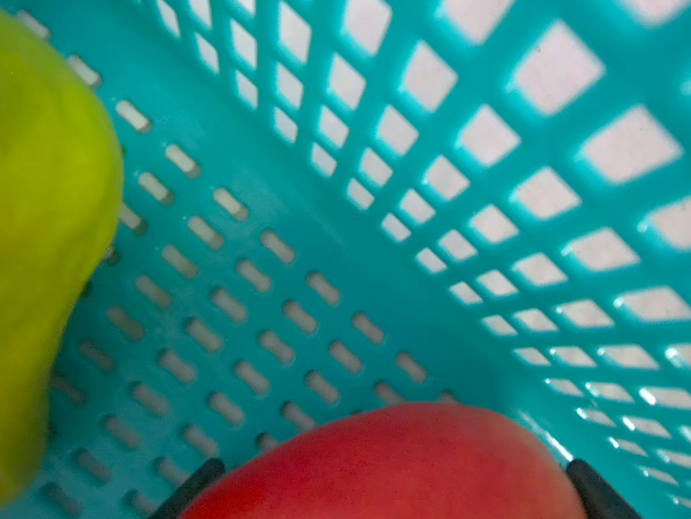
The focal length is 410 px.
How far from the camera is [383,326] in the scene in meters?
0.107

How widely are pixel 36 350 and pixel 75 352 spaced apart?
22mm

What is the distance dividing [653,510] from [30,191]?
15.6 cm

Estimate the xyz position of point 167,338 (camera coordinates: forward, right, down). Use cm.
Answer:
(10.7, -4.2, 1.8)

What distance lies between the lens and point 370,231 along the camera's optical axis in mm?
103

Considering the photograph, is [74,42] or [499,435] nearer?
[499,435]

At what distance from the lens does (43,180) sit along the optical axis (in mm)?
70

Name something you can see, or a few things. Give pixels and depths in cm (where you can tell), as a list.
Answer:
- teal lattice basket [522,142]
- slotted floor [268,296]: 10.7 cm

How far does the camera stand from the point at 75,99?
0.248 feet

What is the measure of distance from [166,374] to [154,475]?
2.2cm

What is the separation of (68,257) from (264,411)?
5.3 cm

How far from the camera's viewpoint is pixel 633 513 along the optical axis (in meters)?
0.070

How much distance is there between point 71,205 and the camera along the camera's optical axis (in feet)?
0.249

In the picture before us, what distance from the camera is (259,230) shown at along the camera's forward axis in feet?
0.352

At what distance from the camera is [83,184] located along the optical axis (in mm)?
77

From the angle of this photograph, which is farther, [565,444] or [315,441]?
[565,444]

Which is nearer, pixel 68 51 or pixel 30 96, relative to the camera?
pixel 30 96

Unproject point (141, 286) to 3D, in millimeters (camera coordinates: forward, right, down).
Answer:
(107, -48, 6)
